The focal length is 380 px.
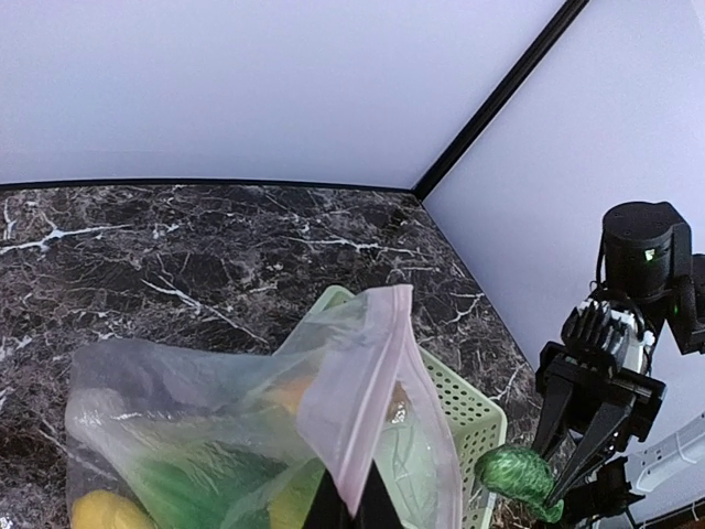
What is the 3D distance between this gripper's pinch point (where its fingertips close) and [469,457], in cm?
42.7

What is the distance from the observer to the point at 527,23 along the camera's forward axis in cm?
61.3

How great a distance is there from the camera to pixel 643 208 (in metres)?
0.222

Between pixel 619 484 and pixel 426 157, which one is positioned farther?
pixel 426 157

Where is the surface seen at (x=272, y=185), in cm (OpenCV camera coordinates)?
(-12.3, -13.9, 64.1)

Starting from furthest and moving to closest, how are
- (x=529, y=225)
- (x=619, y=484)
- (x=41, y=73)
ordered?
1. (x=529, y=225)
2. (x=619, y=484)
3. (x=41, y=73)

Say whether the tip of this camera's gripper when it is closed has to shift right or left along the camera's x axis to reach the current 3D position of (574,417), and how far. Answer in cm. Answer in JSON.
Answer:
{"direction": "right", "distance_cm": 15.5}

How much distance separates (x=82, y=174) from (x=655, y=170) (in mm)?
981

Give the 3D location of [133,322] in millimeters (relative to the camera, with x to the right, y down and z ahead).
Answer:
(-230, 62, 369)

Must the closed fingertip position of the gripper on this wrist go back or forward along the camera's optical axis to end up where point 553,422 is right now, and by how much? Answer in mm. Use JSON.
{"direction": "forward", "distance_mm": 114}

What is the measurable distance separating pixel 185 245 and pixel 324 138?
1.058 ft

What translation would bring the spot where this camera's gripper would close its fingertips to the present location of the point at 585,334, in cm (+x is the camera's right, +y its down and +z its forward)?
(12.5, -1.8, 7.6)

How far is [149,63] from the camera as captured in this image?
0.385m

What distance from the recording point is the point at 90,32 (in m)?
0.310

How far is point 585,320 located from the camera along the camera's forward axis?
0.173 metres

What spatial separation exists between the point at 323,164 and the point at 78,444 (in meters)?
0.608

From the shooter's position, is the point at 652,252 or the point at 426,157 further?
the point at 426,157

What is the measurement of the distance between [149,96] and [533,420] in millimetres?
812

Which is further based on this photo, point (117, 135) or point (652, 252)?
point (117, 135)

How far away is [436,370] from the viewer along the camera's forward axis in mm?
451

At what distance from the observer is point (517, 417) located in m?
0.581

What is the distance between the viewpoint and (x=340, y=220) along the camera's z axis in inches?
26.51

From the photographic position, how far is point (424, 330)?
604 millimetres

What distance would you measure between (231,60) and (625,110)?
0.723m

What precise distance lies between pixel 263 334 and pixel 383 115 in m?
0.464

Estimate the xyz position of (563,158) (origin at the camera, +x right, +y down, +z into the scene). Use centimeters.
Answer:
(46.4, -22.7, 68.2)

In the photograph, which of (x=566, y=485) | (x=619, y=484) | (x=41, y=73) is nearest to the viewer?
(x=566, y=485)
